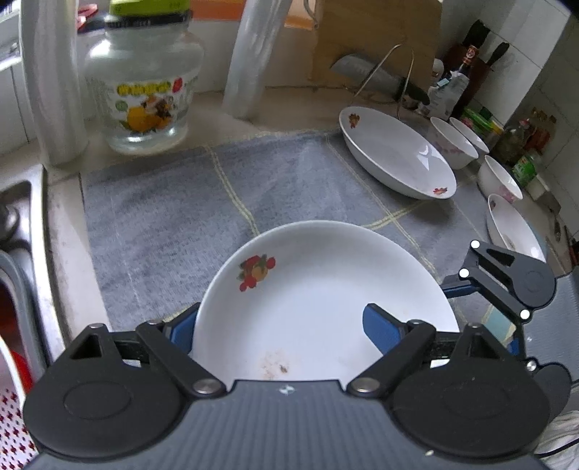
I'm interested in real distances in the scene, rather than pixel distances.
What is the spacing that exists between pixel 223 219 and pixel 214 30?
248mm

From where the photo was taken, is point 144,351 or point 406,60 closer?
point 144,351

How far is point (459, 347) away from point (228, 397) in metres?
0.08

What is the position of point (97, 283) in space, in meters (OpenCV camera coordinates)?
(-0.129, 0.028, 0.146)

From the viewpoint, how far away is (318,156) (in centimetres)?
28.7

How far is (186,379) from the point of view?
6.1 cm

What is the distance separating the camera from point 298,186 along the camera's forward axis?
0.815 ft

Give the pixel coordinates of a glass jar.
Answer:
[141,83]

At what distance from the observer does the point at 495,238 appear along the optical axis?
299mm

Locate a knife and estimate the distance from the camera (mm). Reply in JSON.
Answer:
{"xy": [380, 80], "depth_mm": 358}

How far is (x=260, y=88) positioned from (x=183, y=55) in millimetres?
125

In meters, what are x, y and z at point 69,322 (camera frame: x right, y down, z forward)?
(-0.143, 0.053, 0.126)

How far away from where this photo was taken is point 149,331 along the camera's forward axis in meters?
0.09

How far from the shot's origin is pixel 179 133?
24.1cm

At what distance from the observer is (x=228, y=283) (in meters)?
0.14

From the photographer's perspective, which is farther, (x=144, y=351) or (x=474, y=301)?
(x=474, y=301)

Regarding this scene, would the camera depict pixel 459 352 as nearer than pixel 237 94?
Yes

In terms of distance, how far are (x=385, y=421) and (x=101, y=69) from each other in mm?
262

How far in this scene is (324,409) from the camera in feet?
0.17
